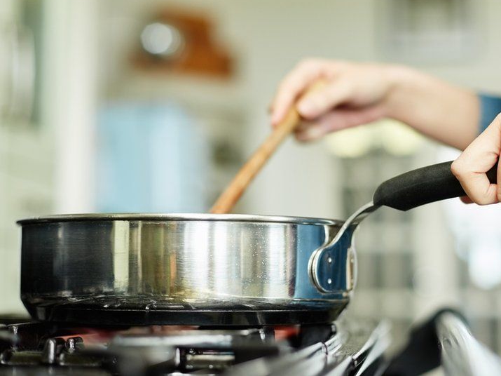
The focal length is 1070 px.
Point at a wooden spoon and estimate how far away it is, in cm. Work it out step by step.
Location: (259, 158)
Endpoints: (216, 212), (321, 81)
Apparent size = sqrt((321 - 216)**2 + (212 - 81)**2) = 168 px
Actual size ~ 14.3 cm
Distance from the camera = focal length * actual size / apparent size = 1070 * 14.3 / 168 = 91.1 cm
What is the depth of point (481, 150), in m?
0.629
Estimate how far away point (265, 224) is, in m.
0.680
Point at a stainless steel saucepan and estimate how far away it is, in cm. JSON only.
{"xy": [224, 258], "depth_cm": 67.0}
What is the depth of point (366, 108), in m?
0.988
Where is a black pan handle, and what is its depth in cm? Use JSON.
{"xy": [450, 187], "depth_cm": 66.0}
